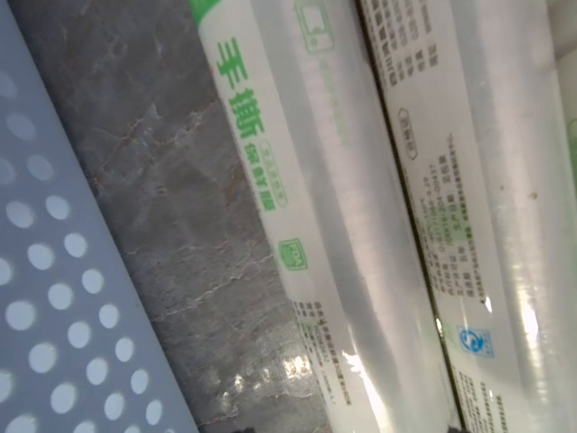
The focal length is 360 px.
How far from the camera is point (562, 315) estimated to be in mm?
88

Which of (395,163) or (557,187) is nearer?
(557,187)

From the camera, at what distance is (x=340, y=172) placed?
100 mm

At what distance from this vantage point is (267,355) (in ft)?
0.557

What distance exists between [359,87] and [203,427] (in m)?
0.170

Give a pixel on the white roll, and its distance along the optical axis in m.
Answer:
(329,271), 0.103 m

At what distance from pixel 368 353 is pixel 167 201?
0.358 ft

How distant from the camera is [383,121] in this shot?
10.6 centimetres

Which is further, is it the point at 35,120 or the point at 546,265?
the point at 35,120

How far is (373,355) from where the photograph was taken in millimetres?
103

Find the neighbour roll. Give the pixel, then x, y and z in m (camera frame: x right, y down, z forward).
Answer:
(486,213), at (0.052, -0.001, 0.089)

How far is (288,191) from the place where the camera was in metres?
0.104

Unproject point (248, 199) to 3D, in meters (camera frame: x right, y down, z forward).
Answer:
(-0.015, -0.006, 0.160)

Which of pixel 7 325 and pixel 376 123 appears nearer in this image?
pixel 376 123

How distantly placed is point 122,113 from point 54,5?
4.5cm

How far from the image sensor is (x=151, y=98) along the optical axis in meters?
0.164

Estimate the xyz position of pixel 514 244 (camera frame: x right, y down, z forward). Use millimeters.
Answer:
(59, 7, 87)

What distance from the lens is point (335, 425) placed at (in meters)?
0.116

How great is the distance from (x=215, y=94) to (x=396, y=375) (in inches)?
4.74
